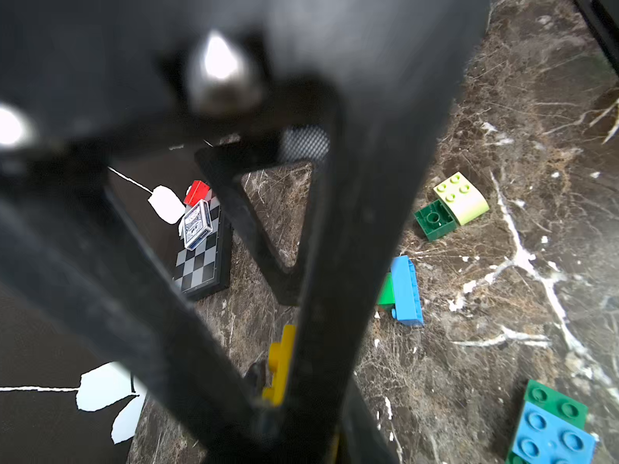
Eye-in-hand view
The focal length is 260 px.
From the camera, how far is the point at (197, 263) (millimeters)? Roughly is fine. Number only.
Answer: 511
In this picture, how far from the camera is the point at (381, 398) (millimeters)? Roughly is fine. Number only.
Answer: 283
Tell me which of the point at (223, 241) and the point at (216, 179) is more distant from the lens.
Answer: point at (223, 241)
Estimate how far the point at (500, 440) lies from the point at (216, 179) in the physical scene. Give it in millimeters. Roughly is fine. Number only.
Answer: 291
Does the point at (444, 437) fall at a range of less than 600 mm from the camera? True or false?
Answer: True
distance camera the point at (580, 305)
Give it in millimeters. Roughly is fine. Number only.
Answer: 235
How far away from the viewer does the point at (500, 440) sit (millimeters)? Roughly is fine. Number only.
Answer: 228
